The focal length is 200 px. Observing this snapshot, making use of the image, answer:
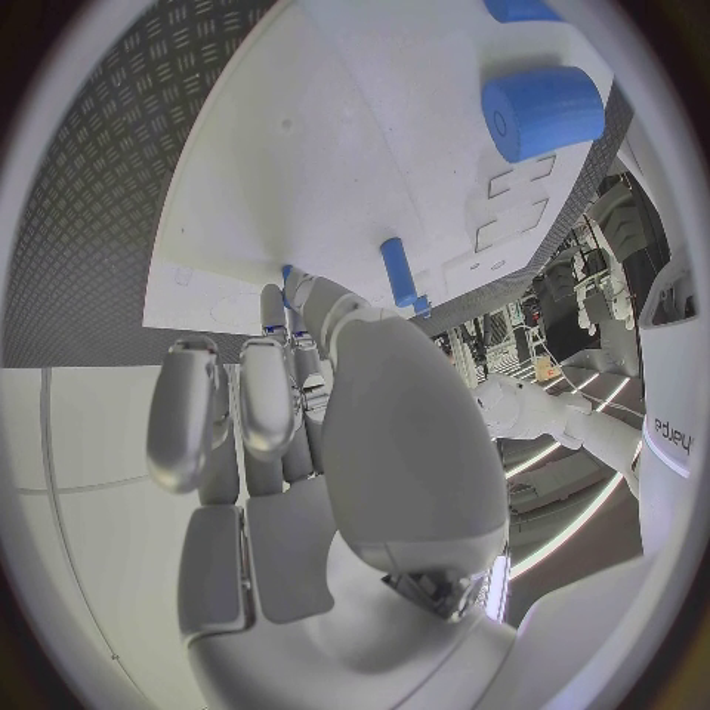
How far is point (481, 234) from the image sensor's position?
0.415ft

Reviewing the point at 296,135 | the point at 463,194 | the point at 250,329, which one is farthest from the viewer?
the point at 250,329

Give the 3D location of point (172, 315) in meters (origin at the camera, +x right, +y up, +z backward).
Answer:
(-0.170, 0.030, -0.146)

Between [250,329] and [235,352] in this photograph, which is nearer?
[250,329]

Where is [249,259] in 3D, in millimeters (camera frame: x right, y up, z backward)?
(-64, 49, -113)

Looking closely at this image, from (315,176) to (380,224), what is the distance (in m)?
0.056

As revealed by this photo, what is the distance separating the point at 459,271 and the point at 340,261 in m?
0.167

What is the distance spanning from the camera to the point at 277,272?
13.5 cm

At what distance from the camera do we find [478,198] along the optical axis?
107 mm

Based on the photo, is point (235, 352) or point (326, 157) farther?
point (235, 352)

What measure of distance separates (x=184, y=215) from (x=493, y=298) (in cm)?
55.8

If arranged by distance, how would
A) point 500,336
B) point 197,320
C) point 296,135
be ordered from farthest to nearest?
point 500,336 → point 197,320 → point 296,135

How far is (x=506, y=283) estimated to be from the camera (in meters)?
0.324

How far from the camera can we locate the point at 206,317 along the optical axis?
0.172 m

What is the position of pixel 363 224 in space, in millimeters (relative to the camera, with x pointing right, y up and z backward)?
(9, 66, -116)

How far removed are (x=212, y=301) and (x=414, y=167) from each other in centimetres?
17.8

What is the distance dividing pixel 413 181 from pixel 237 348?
0.961 feet

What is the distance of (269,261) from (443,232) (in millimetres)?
138

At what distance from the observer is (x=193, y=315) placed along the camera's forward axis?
159mm

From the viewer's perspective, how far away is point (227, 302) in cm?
16.5

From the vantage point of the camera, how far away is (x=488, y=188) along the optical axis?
9.5cm

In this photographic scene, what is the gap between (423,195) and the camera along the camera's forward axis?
0.107 metres

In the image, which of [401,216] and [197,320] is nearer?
[401,216]
